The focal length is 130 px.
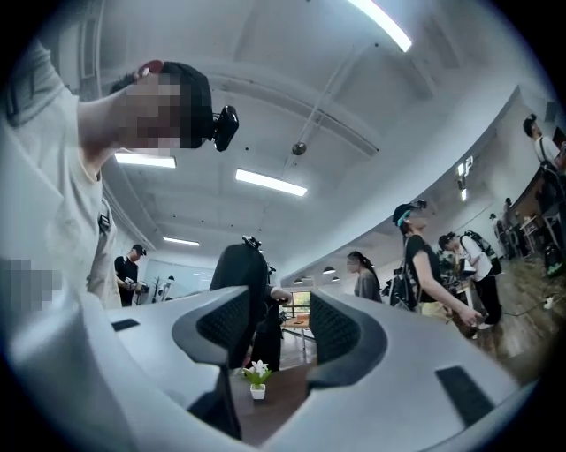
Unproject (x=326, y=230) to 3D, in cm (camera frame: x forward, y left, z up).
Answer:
(335.6, -119.5, -20.5)

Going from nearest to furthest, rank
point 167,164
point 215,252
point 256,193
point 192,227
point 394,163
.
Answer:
point 167,164, point 394,163, point 256,193, point 192,227, point 215,252

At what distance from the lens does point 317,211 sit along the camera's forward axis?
381.1 centimetres

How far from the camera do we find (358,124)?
1752mm

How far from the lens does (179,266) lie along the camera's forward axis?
4.547 meters

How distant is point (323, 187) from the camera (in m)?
3.259

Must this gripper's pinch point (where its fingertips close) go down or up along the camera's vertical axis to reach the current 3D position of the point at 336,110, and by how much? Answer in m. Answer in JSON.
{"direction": "up", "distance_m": 1.783}

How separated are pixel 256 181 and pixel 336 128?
1.627 meters

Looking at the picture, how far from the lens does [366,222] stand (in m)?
2.320

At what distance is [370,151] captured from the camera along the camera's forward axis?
7.107 ft

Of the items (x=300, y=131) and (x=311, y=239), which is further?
(x=311, y=239)

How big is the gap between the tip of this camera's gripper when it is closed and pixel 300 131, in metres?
2.583

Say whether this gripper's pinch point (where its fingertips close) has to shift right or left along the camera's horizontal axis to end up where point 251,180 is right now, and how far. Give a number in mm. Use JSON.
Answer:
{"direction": "left", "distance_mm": 445}

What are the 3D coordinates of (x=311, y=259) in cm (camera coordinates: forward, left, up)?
(376.9, -90.4, -105.9)

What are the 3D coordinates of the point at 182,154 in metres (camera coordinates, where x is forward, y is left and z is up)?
(2.227, 2.042, 1.421)

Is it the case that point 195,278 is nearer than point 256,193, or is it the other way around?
point 256,193

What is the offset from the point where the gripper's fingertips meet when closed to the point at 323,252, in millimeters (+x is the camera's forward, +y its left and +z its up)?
(3262, -1121, -712)

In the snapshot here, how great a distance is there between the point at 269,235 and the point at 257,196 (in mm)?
2199

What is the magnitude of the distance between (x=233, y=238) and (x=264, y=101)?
4.834m

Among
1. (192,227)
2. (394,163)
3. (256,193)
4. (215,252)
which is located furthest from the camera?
(215,252)

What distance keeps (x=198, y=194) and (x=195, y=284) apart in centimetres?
360.9

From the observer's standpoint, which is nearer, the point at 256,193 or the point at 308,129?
the point at 308,129

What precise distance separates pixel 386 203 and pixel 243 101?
287.8 centimetres

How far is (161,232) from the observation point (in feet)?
14.927

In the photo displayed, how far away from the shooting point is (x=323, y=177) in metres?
2.981

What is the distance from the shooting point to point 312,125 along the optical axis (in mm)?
1954

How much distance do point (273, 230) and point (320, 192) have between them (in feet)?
7.837
